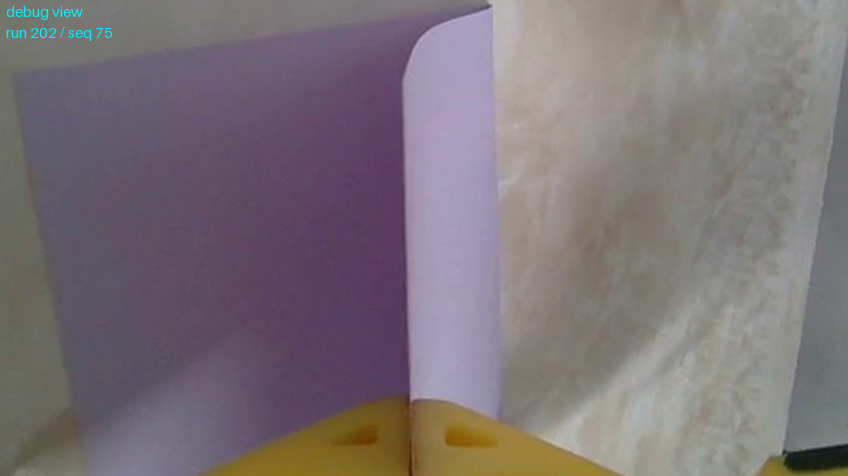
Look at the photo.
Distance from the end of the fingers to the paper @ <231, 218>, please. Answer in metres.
0.040 meters
